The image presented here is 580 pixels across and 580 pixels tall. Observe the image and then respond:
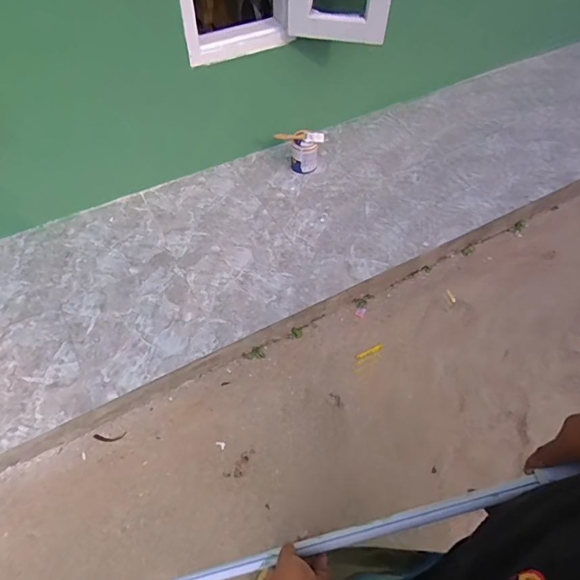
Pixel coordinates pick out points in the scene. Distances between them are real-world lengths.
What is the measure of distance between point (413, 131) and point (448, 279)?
0.778 m

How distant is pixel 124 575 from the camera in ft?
3.682

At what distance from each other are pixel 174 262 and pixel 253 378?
49.8cm

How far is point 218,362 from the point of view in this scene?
145.7 centimetres

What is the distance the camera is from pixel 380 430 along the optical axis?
136.1cm

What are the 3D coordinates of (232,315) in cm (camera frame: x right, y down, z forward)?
(-18.8, 8.4, 143.3)

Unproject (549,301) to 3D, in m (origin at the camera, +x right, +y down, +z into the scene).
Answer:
(1.031, 0.047, 1.726)

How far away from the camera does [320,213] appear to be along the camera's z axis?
1720 millimetres

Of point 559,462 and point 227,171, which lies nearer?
point 559,462

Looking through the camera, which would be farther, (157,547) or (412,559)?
(157,547)

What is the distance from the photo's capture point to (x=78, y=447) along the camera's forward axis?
130.2 centimetres

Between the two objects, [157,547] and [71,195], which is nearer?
[157,547]

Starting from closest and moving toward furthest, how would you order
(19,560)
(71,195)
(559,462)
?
(559,462) → (19,560) → (71,195)

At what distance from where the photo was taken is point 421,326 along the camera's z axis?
5.287 ft

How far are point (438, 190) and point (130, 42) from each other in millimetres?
1292

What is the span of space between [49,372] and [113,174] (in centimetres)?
85.4

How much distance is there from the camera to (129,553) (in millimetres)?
1152

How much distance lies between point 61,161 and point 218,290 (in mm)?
788

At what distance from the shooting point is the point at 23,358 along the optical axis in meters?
1.323

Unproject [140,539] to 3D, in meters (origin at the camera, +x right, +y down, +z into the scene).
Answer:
(-0.404, 0.673, 1.172)

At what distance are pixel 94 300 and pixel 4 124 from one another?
2.178 feet

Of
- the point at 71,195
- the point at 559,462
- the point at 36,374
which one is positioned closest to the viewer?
the point at 559,462

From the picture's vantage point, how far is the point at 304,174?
6.006 feet
